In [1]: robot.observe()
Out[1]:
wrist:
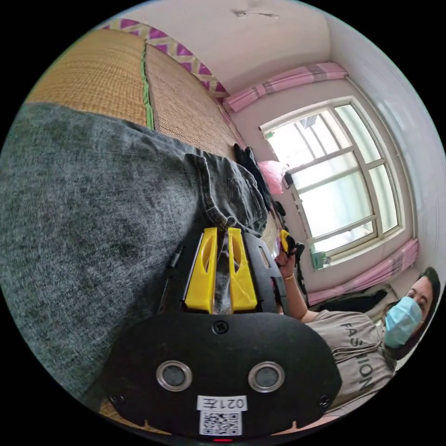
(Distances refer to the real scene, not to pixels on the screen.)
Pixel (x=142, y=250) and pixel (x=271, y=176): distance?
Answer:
42.3 in
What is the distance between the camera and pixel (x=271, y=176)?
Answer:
38.6 in
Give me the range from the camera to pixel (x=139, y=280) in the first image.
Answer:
3.6 in
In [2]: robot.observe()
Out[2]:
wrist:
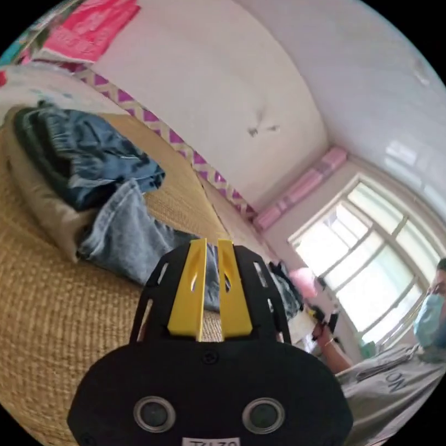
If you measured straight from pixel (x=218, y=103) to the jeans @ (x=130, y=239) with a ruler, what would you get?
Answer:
70.2 in
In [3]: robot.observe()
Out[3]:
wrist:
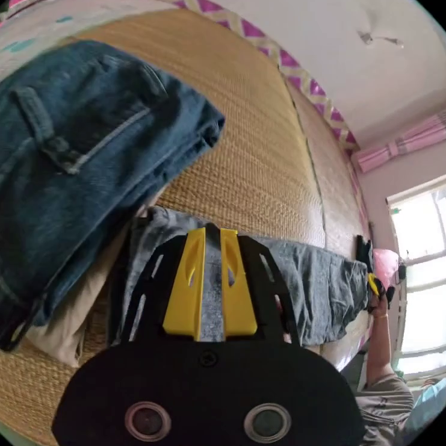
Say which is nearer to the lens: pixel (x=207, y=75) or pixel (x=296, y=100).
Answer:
pixel (x=207, y=75)
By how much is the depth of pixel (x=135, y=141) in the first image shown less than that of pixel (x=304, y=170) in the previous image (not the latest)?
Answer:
87.0 in
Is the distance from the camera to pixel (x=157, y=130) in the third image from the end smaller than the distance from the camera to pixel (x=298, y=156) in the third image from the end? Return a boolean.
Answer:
true
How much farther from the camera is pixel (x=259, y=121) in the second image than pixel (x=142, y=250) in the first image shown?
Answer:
61.3 in
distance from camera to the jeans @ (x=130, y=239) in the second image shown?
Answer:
8.1 in
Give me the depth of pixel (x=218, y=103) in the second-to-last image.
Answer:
55.1 in
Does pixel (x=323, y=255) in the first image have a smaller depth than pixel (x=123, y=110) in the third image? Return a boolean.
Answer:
false
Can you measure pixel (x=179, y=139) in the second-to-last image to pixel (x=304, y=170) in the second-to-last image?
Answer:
78.9 in
